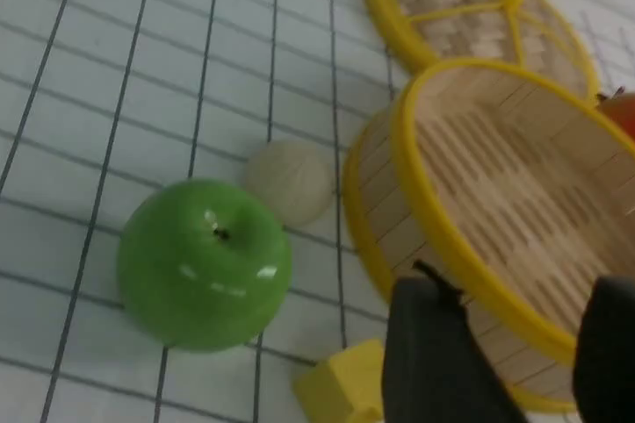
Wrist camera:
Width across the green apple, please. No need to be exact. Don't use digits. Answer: three inches
